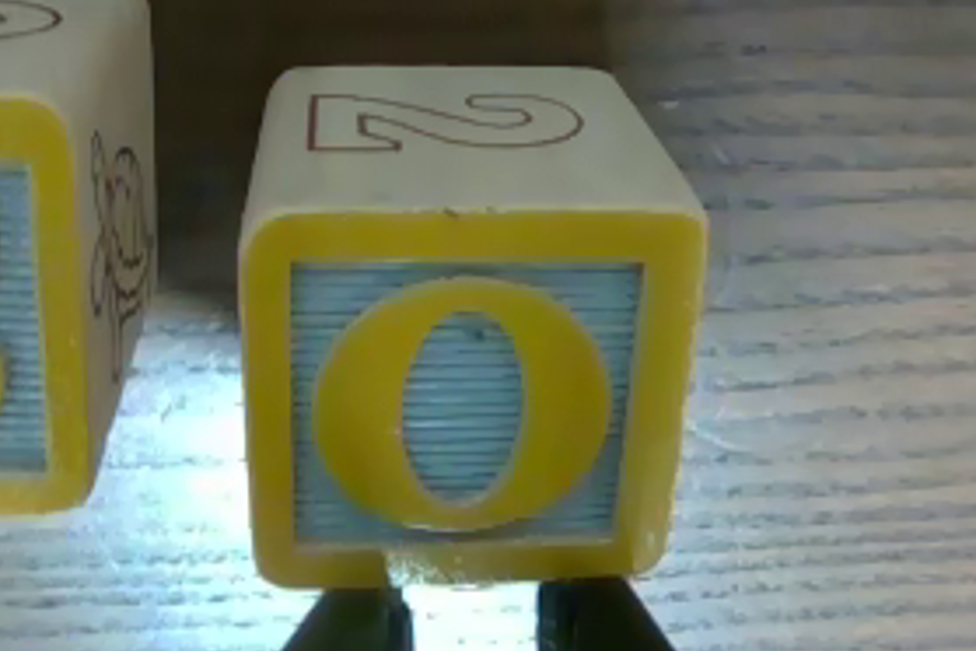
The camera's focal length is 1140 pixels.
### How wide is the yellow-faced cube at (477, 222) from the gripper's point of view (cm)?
2.9

